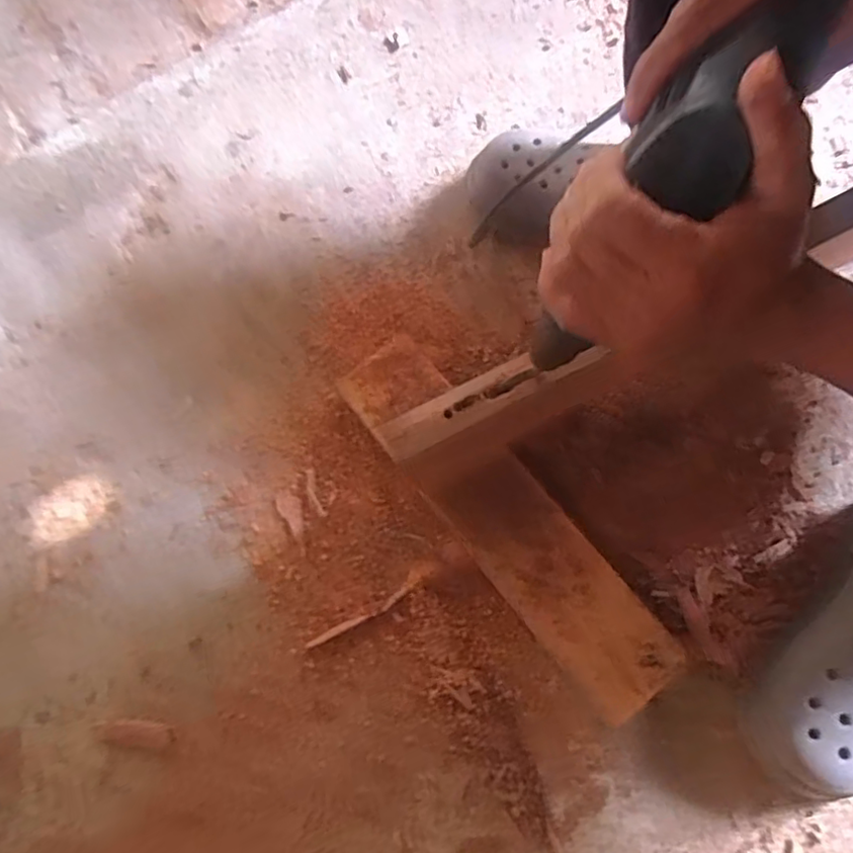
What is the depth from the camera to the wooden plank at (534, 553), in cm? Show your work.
Edge pixels: (402, 335), (678, 677)
Actual size across the view ≈ 37.6 cm
Size in pixels = √((678 − 402)² + (677 − 335)²) = 439 px
Focal length ≈ 610 px
Depth = focal length × actual size / size in pixels = 610 × 37.6 / 439 = 52.2 cm
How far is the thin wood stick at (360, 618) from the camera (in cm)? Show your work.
Edge pixels: (305, 651), (412, 589)
Actual size across the view ≈ 10.3 cm
Size in pixels = √((412 − 305)² + (651 − 589)²) = 124 px
Depth = focal length × actual size / size in pixels = 610 × 10.3 / 124 = 50.7 cm
